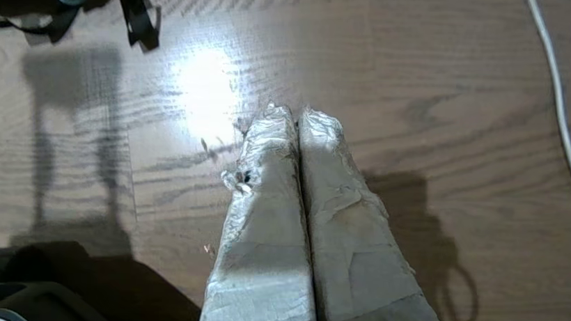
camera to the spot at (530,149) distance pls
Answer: about 575 mm
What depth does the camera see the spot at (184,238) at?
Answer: about 576 mm
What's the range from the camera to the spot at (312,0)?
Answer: about 564 mm
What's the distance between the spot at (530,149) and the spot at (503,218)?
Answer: about 93 mm
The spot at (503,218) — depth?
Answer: about 580 mm
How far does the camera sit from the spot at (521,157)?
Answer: about 575 mm
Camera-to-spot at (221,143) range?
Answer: about 571 mm
